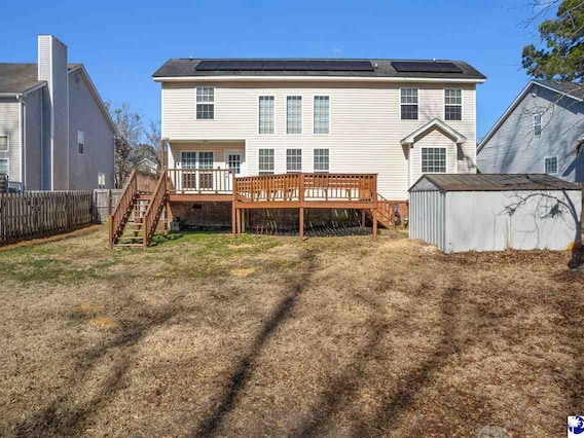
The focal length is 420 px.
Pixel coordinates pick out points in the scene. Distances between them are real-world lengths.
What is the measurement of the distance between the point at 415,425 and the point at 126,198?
36.2ft

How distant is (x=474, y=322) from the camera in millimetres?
5353

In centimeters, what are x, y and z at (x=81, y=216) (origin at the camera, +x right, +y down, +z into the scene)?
(-827, -10, 1690)

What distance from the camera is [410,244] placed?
10.7 meters

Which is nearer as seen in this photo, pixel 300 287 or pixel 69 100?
pixel 300 287

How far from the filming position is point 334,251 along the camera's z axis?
1037cm

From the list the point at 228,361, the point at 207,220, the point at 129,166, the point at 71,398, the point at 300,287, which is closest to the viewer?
the point at 71,398

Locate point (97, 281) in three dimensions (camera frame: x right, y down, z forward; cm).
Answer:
(-354, 113, 780)

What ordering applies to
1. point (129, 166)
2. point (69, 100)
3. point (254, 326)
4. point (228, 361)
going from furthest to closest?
point (129, 166) → point (69, 100) → point (254, 326) → point (228, 361)

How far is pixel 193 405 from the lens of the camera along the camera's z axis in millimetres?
3502

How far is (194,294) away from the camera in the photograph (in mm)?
6912

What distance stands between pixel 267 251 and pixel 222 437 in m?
7.67

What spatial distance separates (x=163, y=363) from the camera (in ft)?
14.1

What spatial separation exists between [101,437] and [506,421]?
3.01 m

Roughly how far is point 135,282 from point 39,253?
15.0 feet

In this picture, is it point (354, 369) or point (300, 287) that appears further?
point (300, 287)

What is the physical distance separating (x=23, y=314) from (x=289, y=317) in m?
3.63

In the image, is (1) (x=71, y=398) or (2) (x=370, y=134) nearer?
(1) (x=71, y=398)

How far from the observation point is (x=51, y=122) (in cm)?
2050

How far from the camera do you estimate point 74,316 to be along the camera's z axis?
5.80 meters

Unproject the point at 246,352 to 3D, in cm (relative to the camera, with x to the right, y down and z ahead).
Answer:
(-49, 143, 457)

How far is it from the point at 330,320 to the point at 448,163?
12476 millimetres

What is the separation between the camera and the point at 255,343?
15.8 ft
